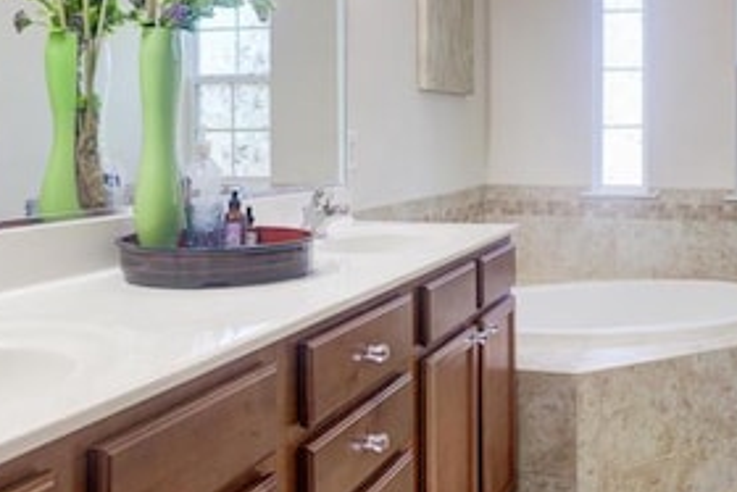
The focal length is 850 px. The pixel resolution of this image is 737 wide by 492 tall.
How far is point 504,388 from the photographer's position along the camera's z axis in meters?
2.28

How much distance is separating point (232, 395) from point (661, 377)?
1801 mm

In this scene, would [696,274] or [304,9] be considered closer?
[304,9]

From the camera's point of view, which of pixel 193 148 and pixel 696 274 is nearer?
pixel 193 148

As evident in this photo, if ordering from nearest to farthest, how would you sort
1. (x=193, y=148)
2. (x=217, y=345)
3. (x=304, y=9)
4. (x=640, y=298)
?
(x=217, y=345), (x=193, y=148), (x=304, y=9), (x=640, y=298)

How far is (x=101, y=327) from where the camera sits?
122 centimetres

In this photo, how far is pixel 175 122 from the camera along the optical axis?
5.38 feet

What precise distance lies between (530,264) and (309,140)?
178cm

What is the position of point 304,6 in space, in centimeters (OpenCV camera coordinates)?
(-17, -65, 227)

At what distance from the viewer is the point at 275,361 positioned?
1.22 metres

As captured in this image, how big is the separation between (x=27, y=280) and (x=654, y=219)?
2796 mm

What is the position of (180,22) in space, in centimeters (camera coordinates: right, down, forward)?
(-35, -42, 161)

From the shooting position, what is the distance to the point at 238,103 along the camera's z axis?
2068mm

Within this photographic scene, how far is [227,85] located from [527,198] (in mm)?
2106

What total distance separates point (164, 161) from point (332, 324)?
49 centimetres

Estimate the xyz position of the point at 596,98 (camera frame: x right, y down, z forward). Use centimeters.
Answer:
(104, -67, 371)

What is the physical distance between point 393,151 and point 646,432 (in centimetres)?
121

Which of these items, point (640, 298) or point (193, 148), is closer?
point (193, 148)

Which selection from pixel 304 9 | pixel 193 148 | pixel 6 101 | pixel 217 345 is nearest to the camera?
pixel 217 345

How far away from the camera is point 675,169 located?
11.9ft

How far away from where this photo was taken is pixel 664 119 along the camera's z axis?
142 inches

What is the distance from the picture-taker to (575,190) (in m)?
3.76

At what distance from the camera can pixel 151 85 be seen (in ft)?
5.25
